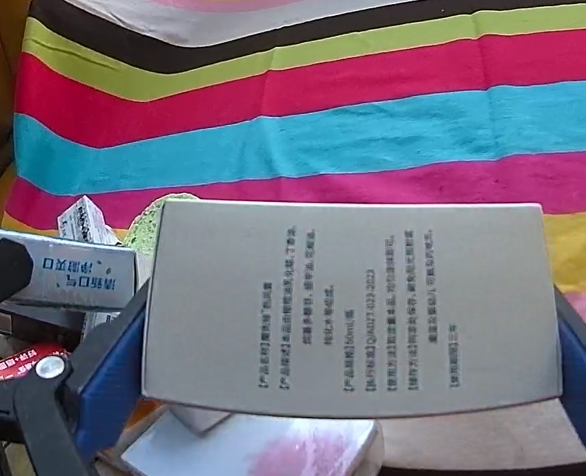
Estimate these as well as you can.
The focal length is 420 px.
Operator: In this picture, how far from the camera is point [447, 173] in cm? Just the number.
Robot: 23.2
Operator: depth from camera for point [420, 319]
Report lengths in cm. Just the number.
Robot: 8.5
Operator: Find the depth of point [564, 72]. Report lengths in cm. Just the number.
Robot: 23.1
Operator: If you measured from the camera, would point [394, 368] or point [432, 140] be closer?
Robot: point [394, 368]
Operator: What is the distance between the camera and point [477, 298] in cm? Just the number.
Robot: 8.6
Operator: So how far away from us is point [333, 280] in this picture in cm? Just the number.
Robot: 9.0
